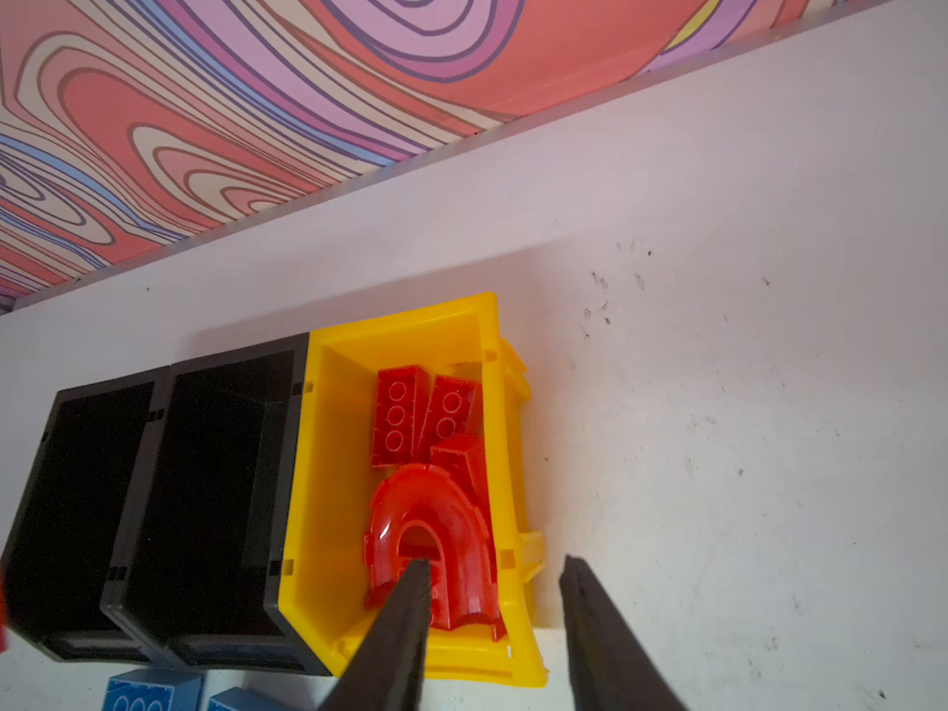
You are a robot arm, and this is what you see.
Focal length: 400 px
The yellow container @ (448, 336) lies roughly 157 millimeters from the fingertips.
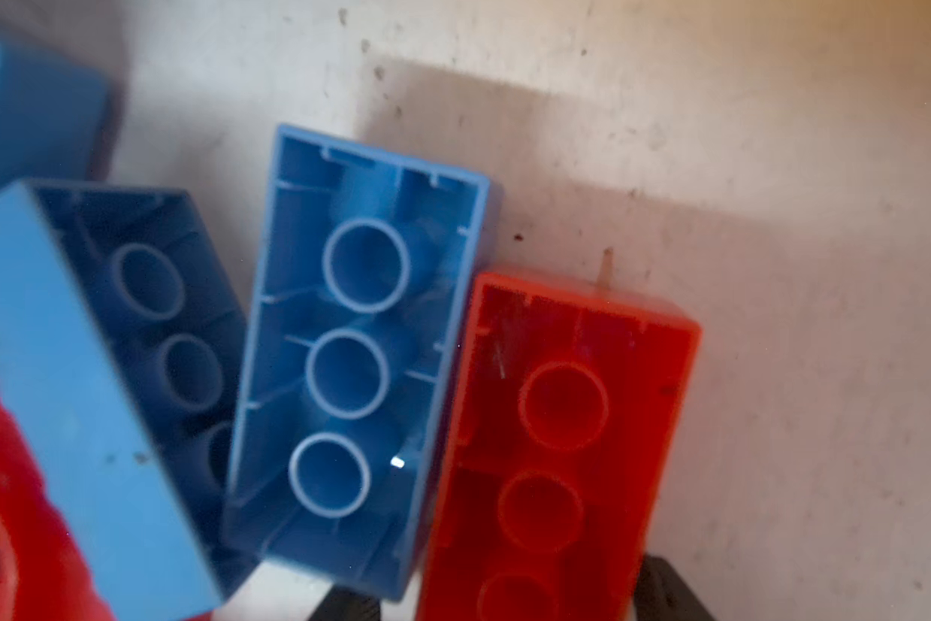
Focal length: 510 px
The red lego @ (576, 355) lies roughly 47 millimeters from the fingertips.
